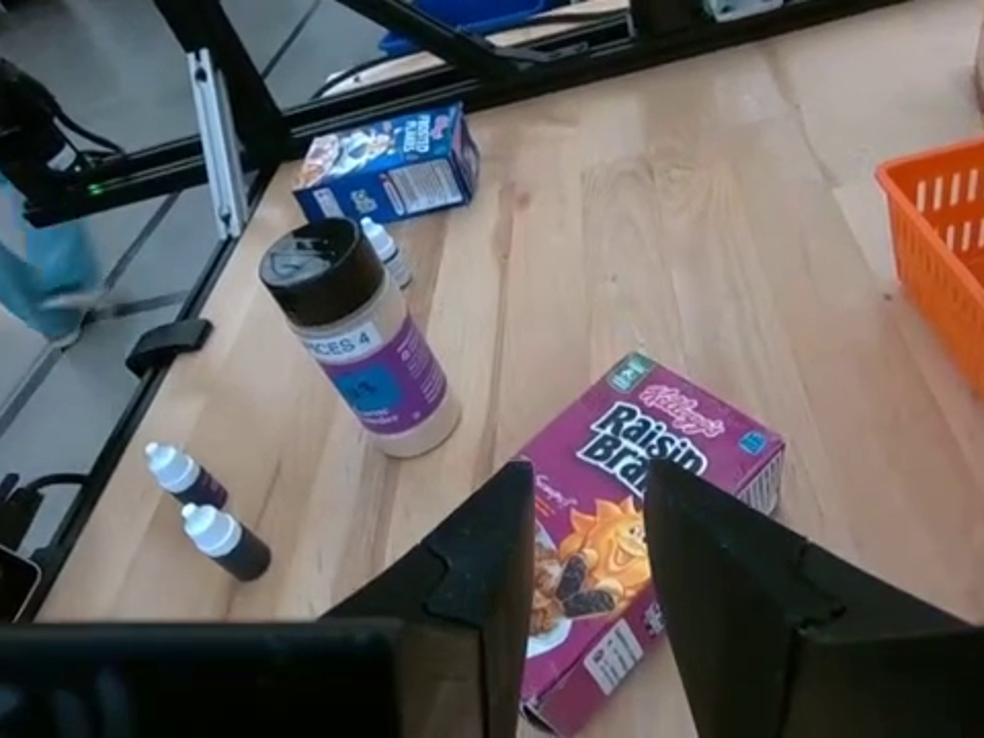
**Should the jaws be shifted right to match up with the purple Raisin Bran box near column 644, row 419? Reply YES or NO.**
YES

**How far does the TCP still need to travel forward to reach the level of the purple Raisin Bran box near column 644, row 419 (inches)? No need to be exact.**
5 in

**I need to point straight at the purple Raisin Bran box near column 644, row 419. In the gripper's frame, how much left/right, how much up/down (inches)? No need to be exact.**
right by 1 in, down by 2 in

